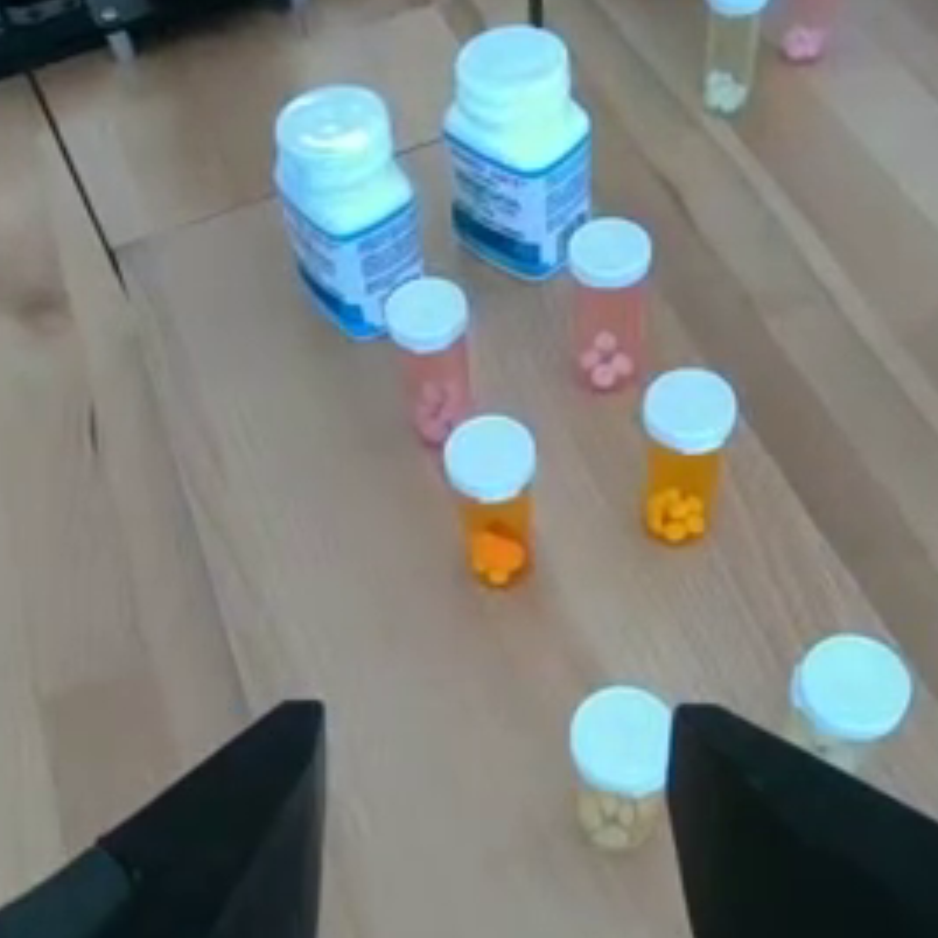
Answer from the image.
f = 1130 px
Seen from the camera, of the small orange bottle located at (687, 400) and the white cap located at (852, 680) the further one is the small orange bottle.
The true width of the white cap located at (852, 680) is 29 millimeters.
